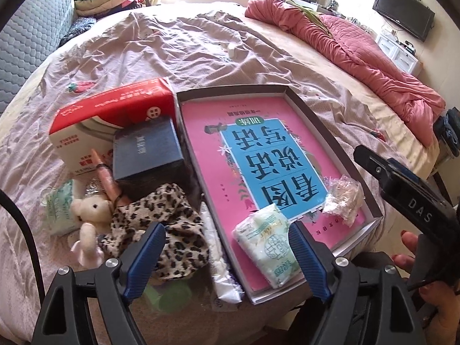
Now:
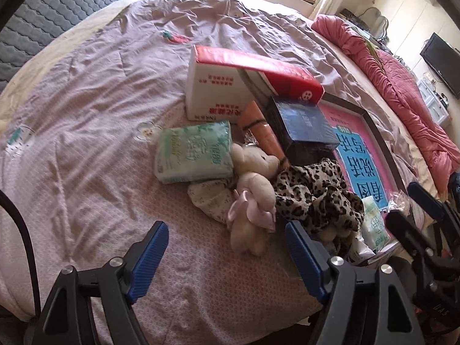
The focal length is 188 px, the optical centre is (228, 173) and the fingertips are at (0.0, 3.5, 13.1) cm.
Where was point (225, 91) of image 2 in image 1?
[79, 146]
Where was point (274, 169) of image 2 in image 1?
[105, 214]
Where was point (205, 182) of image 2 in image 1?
[72, 233]
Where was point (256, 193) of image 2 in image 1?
[80, 242]
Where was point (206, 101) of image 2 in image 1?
[72, 159]
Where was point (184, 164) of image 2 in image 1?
[56, 222]
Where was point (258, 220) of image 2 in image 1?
[88, 266]
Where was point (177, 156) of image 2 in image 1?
[53, 217]
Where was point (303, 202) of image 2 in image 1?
[114, 247]
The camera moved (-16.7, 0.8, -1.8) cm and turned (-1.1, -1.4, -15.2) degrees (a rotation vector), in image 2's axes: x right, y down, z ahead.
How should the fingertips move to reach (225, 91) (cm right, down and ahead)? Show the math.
Same point in image 1: (79, 146)
Lens distortion: too large to triangulate
Depth ~ 20.2 cm
Right of the camera ~ -0.4 cm
Down from the camera ~ -9.4 cm
From the fingertips = (right, down, depth) - fingertips = (-0.4, -9.4, 20.2) - (0.0, 3.5, 13.1) = (-0.4, -12.9, 7.1) cm
Between the fingers? no
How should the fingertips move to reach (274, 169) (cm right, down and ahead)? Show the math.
Same point in image 1: (105, 214)
Lens distortion: too large to triangulate
Depth ~ 17.4 cm
Right of the camera = (x - centre x) * depth / focal length = (274 - 228) * 17.4 / 188 = 4.3 cm
Down from the camera = (y - centre y) * depth / focal length = (169 - 173) * 17.4 / 188 = -0.4 cm
From the fingertips = (right, down, depth) - fingertips = (4.3, -0.4, 17.4) - (0.0, 3.5, 13.1) = (4.3, -3.9, 4.3) cm
Between the fingers? no
